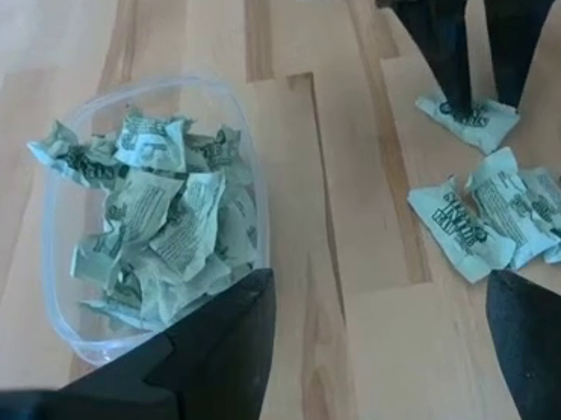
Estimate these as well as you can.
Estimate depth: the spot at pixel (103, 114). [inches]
12.8 in

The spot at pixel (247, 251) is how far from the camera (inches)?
8.1 in

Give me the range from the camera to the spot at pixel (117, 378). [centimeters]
6.4 cm

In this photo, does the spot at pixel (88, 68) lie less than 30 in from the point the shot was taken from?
yes

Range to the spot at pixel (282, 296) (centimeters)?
23.6 cm

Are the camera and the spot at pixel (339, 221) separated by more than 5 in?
yes

